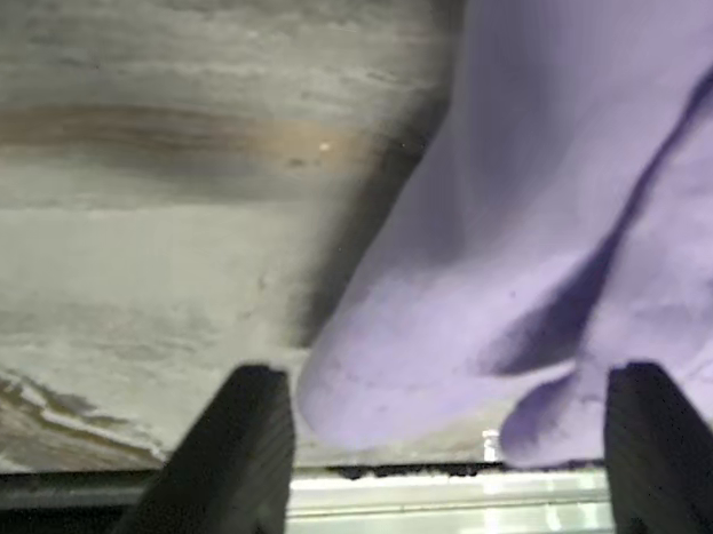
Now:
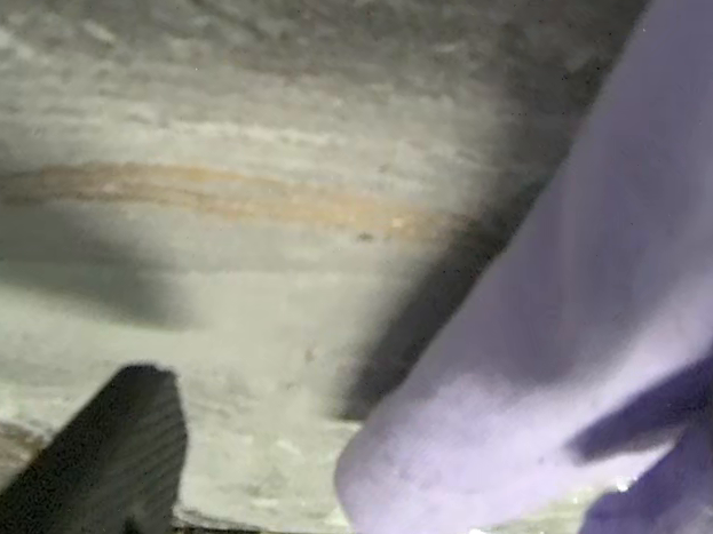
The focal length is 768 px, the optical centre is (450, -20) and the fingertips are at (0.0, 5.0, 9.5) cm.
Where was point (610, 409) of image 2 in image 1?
[529, 305]
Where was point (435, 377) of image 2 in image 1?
[369, 283]
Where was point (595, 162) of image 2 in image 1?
[472, 62]
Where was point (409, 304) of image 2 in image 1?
[346, 226]
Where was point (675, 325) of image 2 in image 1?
[572, 213]
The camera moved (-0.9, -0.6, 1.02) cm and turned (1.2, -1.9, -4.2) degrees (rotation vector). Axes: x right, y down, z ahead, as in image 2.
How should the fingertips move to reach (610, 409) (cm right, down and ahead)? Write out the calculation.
In image 1: (529, 305)
Lens distortion: small
Without the rotation = (529, 305) rotated by (-1.2, 1.9, 4.2) degrees = (531, 331)
Disparity in x = 531 − 610 = -79 px
Pixels from centre = 531 − 450 = 81 px
Depth = (focal length × move right − pixels from centre × move ahead) ÷ disparity = (768 × (-0.9) − 81 × 1.02) ÷ (-79) = (-691.2 − 82.62) ÷ (-79) = -773.82 ÷ (-79) = 9.8 cm
Right of the camera ≈ 2.0 cm
Down from the camera ≈ 5.1 cm
Offset = (right, down, depth) − fingertips = (2.0, 5.1, 9.8) − (0.0, 5.0, 9.5) = (2.0, 0.1, 0.3) cm
Is that point where the fingertips would close? maybe
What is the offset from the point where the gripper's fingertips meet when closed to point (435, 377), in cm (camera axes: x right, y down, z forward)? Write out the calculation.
In image 1: (369, 283)
Lens distortion: small
Without the rotation = (369, 283) rotated by (-1.2, 1.9, 4.2) degrees = (371, 295)
Disparity in y = 295 − 377 = -82 px
Pixels from centre = 295 − (-20) = 315 px
Depth = (focal length × move down − pixels from centre × move ahead) ÷ disparity = (768 × (-0.6) − 315 × 1.02) ÷ (-82) = (-460.8 − 321.3) ÷ (-82) = -782.1 ÷ (-82) = 9.5 cm
Right of the camera ≈ -0.2 cm
Down from the camera ≈ 4.6 cm
Offset = (right, down, depth) − fingertips = (-0.2, 4.6, 9.5) − (0.0, 5.0, 9.5) = (-0.2, -0.4, 0.0) cm
Is that point where the fingertips would close? yes
